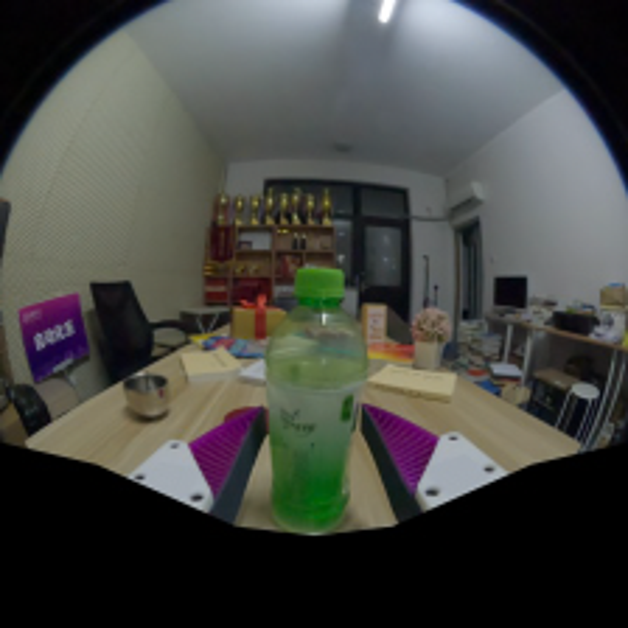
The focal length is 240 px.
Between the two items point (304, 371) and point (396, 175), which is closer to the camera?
point (304, 371)

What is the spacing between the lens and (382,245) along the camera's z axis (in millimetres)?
3637

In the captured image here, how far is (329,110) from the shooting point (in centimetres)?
210.4

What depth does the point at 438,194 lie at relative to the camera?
3.570 metres

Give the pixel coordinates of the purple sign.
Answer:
(54, 332)

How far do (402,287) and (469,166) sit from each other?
232.7cm

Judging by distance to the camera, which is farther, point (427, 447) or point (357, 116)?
point (357, 116)

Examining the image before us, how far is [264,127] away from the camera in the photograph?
95.85 inches

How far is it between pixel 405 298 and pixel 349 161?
2429mm

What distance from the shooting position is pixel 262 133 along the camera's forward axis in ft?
8.391

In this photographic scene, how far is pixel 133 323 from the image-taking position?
1.309 metres

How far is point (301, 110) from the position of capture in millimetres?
2107

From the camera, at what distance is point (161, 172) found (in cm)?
174.4

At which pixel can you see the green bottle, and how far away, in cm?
(315, 393), 11.5 cm

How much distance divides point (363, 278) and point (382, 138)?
7.062 ft

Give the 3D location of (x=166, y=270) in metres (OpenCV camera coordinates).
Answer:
(-1.582, -0.448, 2.233)

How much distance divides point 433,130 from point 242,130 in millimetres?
2484

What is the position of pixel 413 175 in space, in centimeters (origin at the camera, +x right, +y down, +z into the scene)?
(170.0, -238.5, 351.5)

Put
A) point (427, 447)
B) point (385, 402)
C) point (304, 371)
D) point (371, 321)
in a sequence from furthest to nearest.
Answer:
1. point (371, 321)
2. point (385, 402)
3. point (304, 371)
4. point (427, 447)
